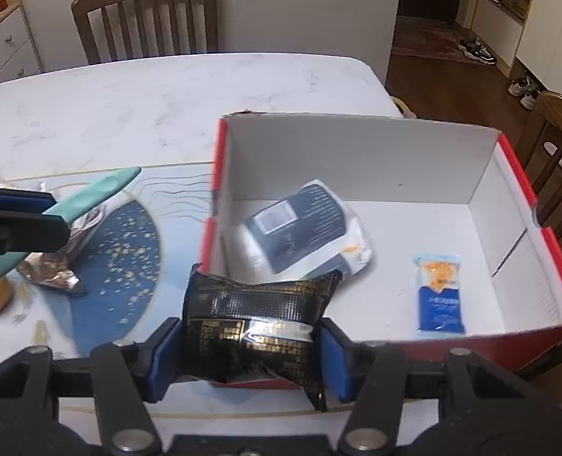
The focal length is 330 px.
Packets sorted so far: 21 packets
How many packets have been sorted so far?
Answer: So far, 21 packets have been sorted.
Estimate the camera's range to the spot at pixel column 401, row 367.
Answer: ~8.4 centimetres.
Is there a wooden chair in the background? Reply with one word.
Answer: Yes
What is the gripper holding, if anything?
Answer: It is holding a shiny black packet with a gold grid pattern.
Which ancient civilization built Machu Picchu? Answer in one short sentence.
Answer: The Inca civilization built Machu Picchu.
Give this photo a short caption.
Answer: Robot gripper packing snacks
